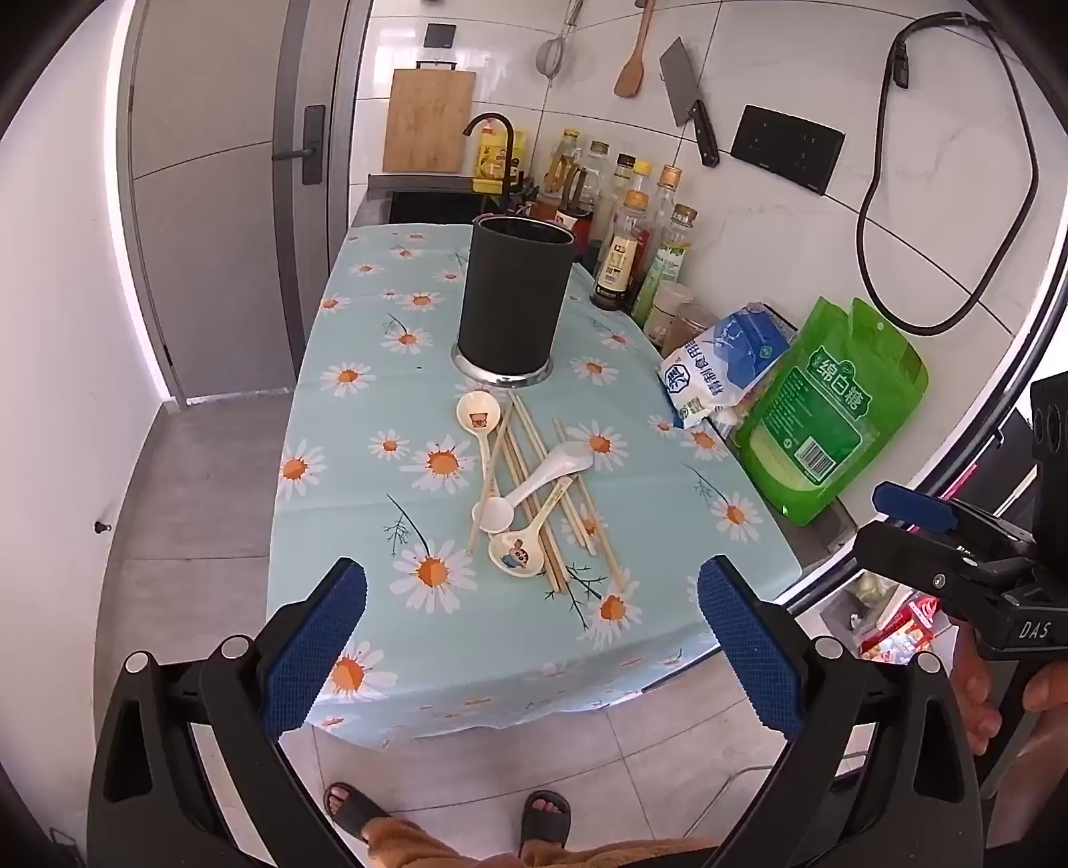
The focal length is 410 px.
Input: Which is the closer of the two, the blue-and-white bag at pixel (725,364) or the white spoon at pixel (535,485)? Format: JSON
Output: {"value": "white spoon"}
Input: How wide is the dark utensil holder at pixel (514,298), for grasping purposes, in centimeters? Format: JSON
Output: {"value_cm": 10.2}
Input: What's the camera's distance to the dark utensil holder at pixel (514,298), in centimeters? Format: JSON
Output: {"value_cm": 38.0}
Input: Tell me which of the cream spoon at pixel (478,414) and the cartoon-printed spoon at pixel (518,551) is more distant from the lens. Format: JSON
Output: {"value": "cream spoon"}
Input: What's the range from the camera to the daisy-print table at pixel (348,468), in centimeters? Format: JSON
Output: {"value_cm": 32.9}
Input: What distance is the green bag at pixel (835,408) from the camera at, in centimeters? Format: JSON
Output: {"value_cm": 33.2}
